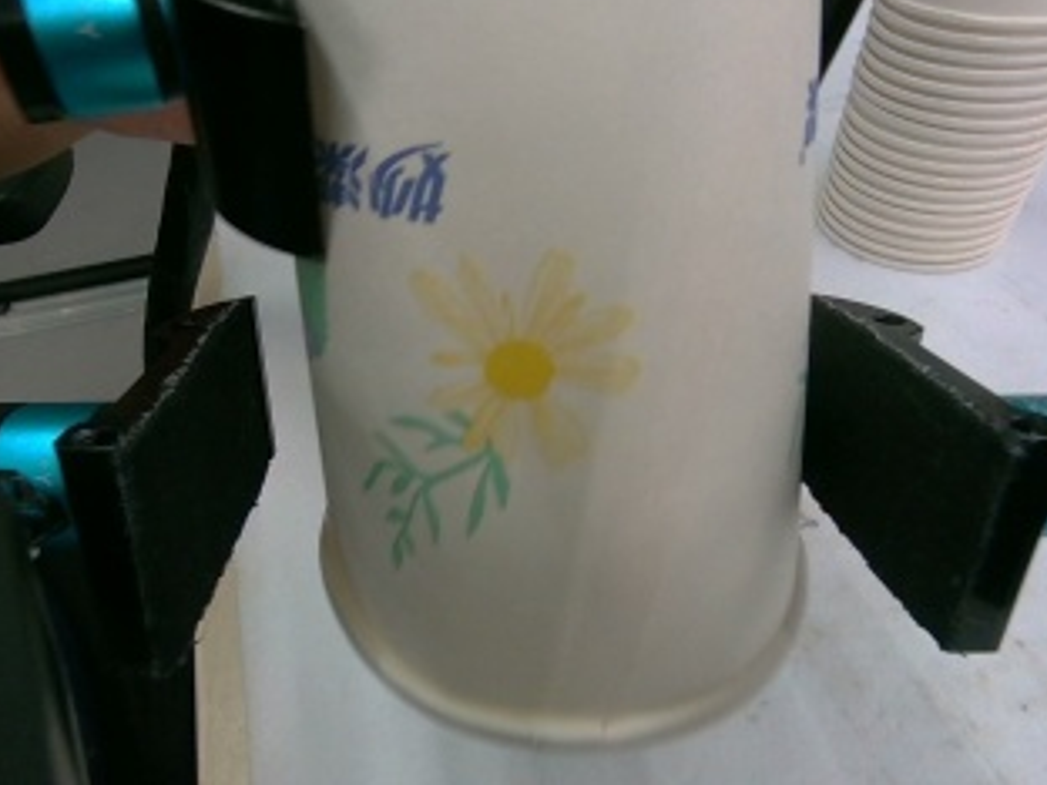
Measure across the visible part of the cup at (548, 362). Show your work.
Actual size ≈ 5.9 cm
Opposite edges: (313, 362), (803, 362)
Size in the image = 803 − 313 = 490 px
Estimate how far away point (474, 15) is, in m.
0.06
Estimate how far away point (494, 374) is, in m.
0.08
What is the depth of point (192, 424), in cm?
8.5
